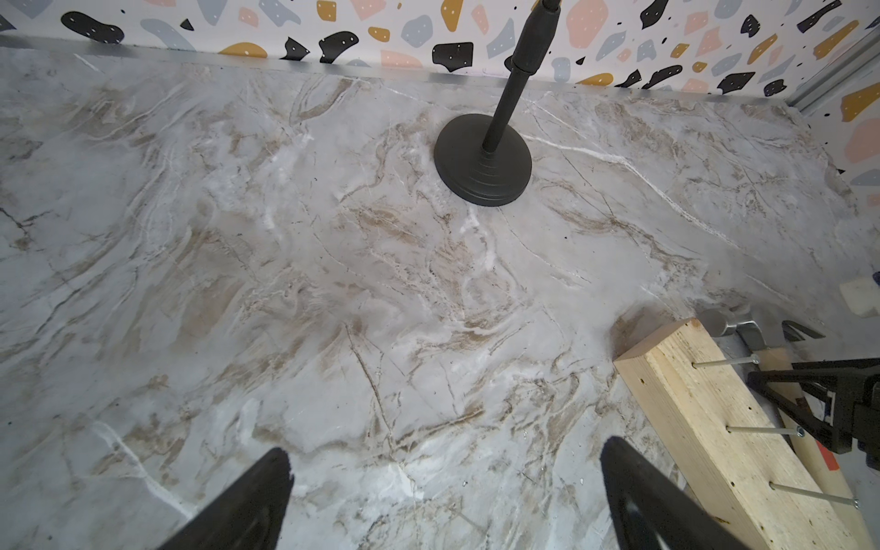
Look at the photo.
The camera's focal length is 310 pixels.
Could you estimate how far the wooden board at <695, 402> is from the camera? -> 26.0 cm.
In which lateral direction, left or right, does the nail at <774, 486> sit relative to the gripper? -> Right.
tell me up or down in the wrist image to point at the nail at <774, 486> -> Down.
fingertips to the nail at <774, 486>, forward component along the gripper's pointing direction only? -> 9.1 cm.
Which way should the end effector shift to line up with the wooden board at <695, 402>, left or right? -> Right.
